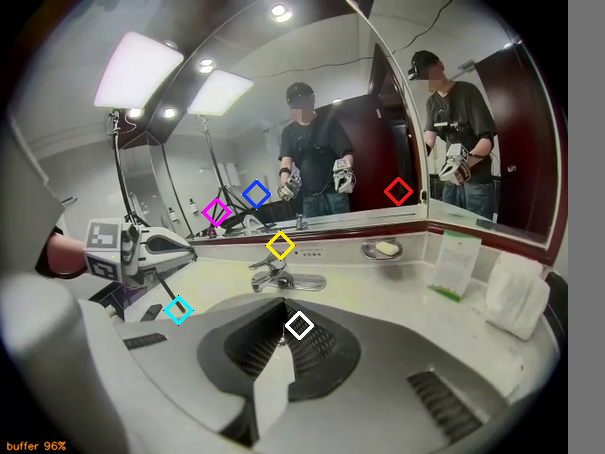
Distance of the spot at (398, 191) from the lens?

~122.9 centimetres

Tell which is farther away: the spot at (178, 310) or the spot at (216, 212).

The spot at (216, 212)

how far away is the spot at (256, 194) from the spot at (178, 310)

~190.1 centimetres

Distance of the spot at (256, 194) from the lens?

~206.7 centimetres

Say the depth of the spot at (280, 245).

~49.5 centimetres

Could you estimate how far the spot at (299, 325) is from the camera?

~8.5 centimetres

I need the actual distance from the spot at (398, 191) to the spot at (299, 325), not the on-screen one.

~178.5 centimetres

